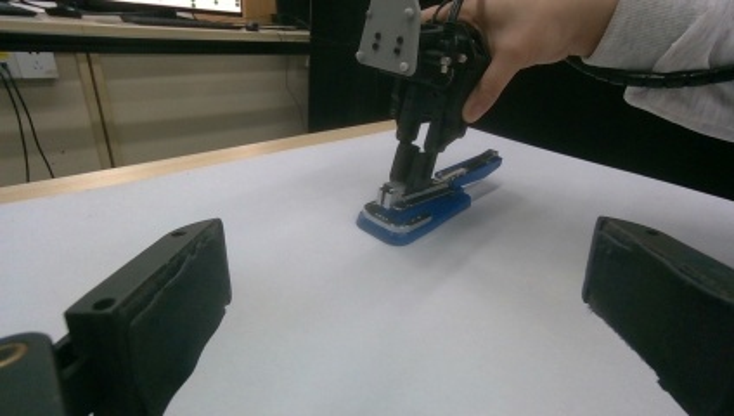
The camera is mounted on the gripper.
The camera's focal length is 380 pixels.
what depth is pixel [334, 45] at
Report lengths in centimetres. 130.6 centimetres
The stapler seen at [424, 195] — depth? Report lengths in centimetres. 36.0 centimetres
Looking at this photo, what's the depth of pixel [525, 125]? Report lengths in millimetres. 880 millimetres
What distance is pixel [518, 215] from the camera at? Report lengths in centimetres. 40.1 centimetres
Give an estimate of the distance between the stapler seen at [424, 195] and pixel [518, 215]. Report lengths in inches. 4.6 inches
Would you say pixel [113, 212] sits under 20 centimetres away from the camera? no
